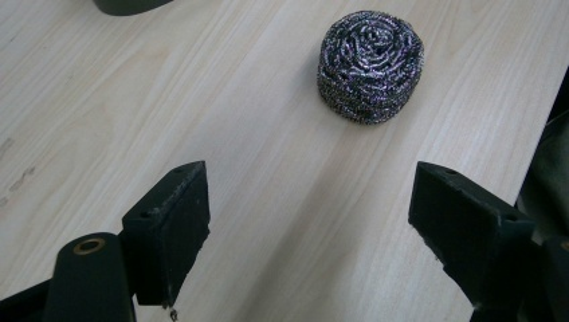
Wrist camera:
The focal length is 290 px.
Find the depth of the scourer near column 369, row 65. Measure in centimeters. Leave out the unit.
14.9
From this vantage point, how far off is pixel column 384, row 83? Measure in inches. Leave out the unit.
5.8
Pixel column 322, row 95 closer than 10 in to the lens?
Yes
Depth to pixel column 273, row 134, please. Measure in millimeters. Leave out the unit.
183
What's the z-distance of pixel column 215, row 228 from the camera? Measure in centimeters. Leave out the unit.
16.9
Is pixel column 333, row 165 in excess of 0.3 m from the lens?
No
